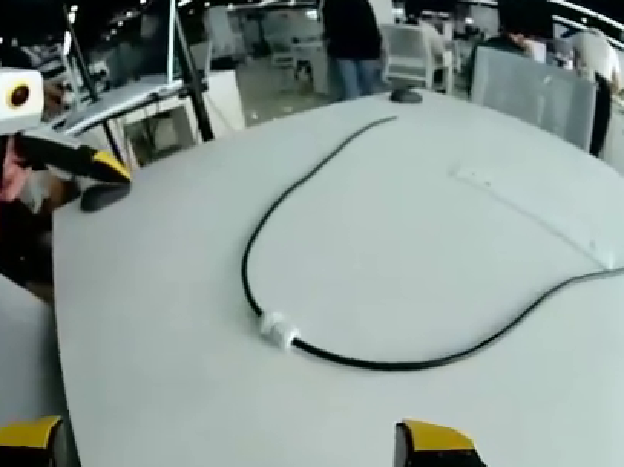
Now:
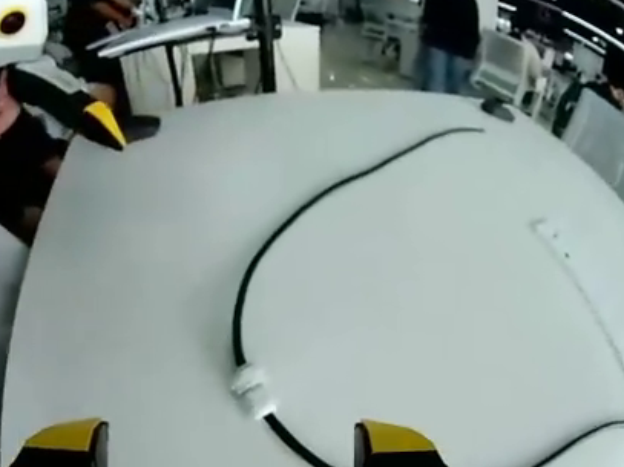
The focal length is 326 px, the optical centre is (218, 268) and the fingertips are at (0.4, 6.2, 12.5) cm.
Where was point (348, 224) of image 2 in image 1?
[306, 212]
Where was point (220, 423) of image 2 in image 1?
[257, 357]
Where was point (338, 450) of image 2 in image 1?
[355, 349]
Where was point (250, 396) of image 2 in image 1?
[276, 332]
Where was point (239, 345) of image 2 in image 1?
[254, 302]
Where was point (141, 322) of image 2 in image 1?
[171, 313]
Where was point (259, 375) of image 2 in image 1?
[276, 316]
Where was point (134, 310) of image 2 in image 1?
[162, 308]
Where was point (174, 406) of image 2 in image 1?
[219, 357]
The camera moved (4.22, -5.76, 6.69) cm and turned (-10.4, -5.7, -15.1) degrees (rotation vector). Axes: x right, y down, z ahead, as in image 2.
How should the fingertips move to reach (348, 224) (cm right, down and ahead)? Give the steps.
Match in image 1: (306, 212)
Lens distortion: small
With the camera's turn undone = (306, 212) rotated by (10.4, 5.7, 15.1) degrees = (367, 178)
Shift in y = 178 - 224 = -46 px
Pixels from centre = 178 - 268 = -90 px
Depth = (focal length × move down - pixels from centre × move ahead) / shift = (326 × (-5.76) - (-90) × 6.69) / (-46) = (-1877.76 - (-602.1)) / (-46) = -1275.66 / (-46) = 27.7 cm
Right of the camera ≈ 11.9 cm
Down from the camera ≈ -4.0 cm
From the fingertips = (right, down, depth) - fingertips = (11.9, -4.0, 27.7) - (0.4, 6.2, 12.5) = (11.5, -10.2, 15.2) cm
Between the fingers? no
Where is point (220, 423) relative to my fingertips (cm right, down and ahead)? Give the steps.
Match in image 1: (257, 357)
Lens distortion: too large to triangulate
Depth ≈ 17.8 cm
Right of the camera ≈ 0.1 cm
Down from the camera ≈ 9.2 cm
From the fingertips = (right, down, depth) - fingertips = (0.1, 9.2, 17.8) - (0.4, 6.2, 12.5) = (-0.3, 3.0, 5.3) cm
Between the fingers? no
